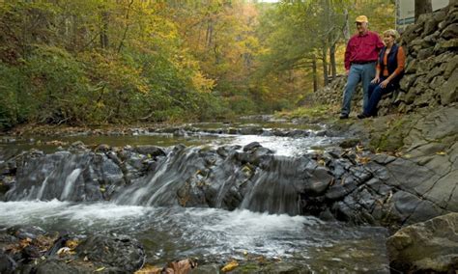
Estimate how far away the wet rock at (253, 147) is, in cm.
592.8
